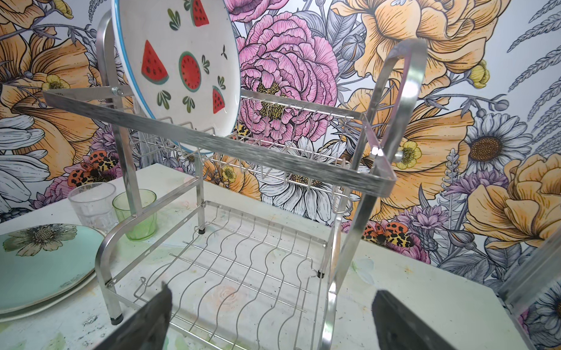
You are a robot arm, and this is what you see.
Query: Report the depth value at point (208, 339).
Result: About 31.7 centimeters
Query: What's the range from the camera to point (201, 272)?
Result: About 41.8 centimeters
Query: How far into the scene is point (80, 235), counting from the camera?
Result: About 42.1 centimeters
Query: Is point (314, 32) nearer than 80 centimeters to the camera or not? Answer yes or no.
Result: Yes
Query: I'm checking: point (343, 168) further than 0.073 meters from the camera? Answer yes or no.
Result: Yes
